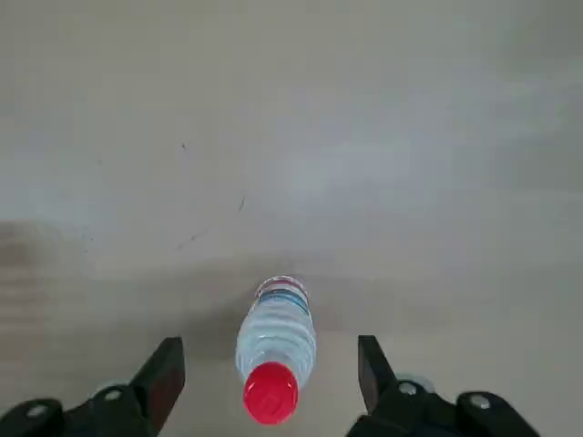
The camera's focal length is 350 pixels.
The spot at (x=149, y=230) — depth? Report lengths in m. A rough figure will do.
0.42 m
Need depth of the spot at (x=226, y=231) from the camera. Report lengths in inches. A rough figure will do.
17 in
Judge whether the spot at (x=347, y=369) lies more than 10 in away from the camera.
yes
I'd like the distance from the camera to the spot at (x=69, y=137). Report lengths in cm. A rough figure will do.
43 cm
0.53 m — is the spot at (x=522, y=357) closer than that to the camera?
yes
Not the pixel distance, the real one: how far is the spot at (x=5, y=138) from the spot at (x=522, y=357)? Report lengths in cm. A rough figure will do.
68 cm
